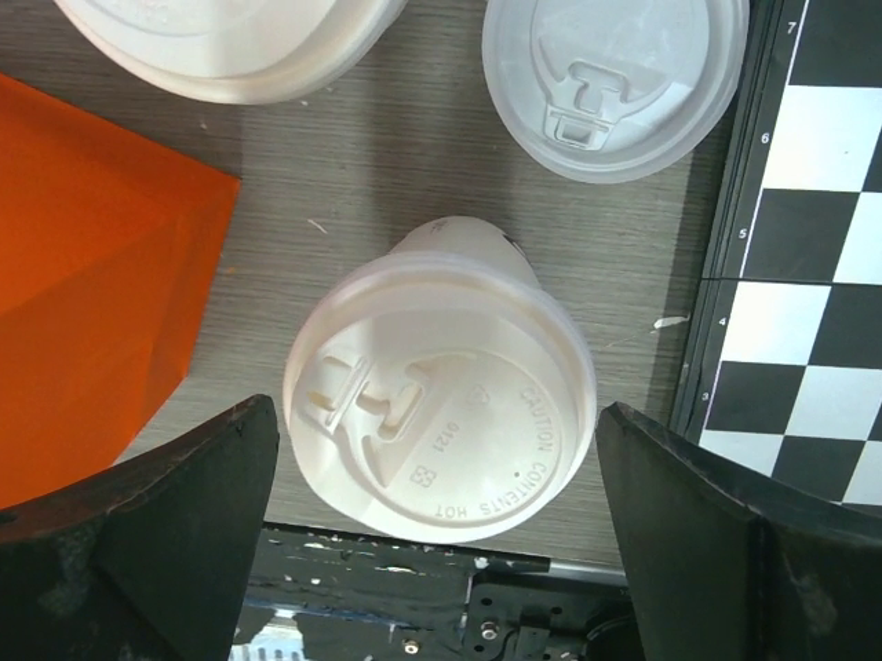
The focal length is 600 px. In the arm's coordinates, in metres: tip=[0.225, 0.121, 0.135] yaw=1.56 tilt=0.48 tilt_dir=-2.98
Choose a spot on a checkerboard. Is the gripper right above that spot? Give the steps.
Checkerboard: at (857, 391)
Where the gripper would land: (437, 398)
Gap right in the picture ~ 0.170 m
Gap up in the picture ~ -0.046 m
Picture right, in the arm's axes = (cos(yaw), sin(yaw)) = (cos(1.56), sin(1.56)) = (0.011, 1.000)
Picture up, in the arm's axes = (-sin(yaw), cos(yaw)) = (-1.000, 0.011)
Move = gap right * picture right + gap up * picture up = 0.170 * (0.011, 1.000) + (-0.046) * (-1.000, 0.011) = (0.048, 0.169) m
Goal = tip + move = (0.225, 0.121) + (0.048, 0.169) = (0.273, 0.290) m
Distance to move = sqrt(0.048**2 + 0.169**2) = 0.176 m
Lined up (within 0.02 m)? 0.176 >= 0.02, so no
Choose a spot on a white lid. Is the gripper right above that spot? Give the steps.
White lid: at (611, 72)
Where the gripper would land: (437, 398)
Gap right in the picture ~ 0.053 m
Gap up in the picture ~ 0.080 m
Picture right, in the arm's axes = (cos(yaw), sin(yaw)) = (cos(1.56), sin(1.56)) = (0.011, 1.000)
Picture up, in the arm's axes = (-sin(yaw), cos(yaw)) = (-1.000, 0.011)
Move = gap right * picture right + gap up * picture up = 0.053 * (0.011, 1.000) + 0.080 * (-1.000, 0.011) = (-0.079, 0.054) m
Goal = tip + move = (0.225, 0.121) + (-0.079, 0.054) = (0.146, 0.175) m
Distance to move = sqrt((-0.079)**2 + 0.054**2) = 0.096 m
Lined up (within 0.02 m)? 0.096 >= 0.02, so no
